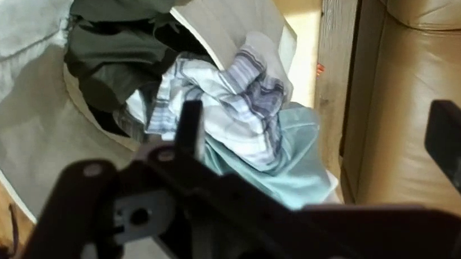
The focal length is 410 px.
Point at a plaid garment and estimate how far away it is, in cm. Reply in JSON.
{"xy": [241, 92], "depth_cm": 41.8}
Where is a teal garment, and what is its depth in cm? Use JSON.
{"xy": [297, 182], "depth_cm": 46.1}
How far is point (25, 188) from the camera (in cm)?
49.0
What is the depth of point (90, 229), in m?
0.09
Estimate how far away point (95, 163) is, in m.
0.11
